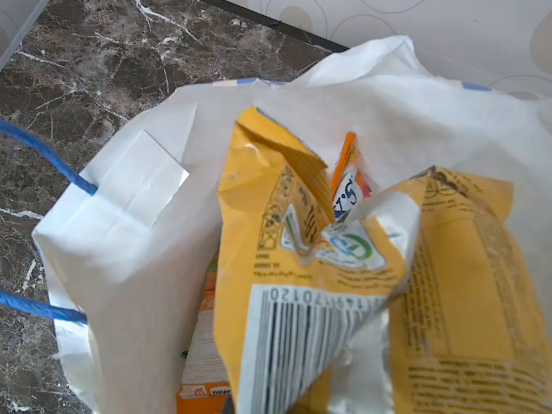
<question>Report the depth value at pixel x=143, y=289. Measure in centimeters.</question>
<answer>About 19.6 cm.</answer>
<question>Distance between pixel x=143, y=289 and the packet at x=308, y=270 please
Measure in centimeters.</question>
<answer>About 15.7 cm, straight-line.</answer>
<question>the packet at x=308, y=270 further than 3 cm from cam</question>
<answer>Yes</answer>
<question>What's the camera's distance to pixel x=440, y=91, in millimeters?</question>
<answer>Maybe 187 mm.</answer>
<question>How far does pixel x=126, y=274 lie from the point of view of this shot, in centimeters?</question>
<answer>18.0 cm.</answer>
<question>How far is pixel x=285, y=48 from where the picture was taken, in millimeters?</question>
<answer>Depth: 490 mm.</answer>
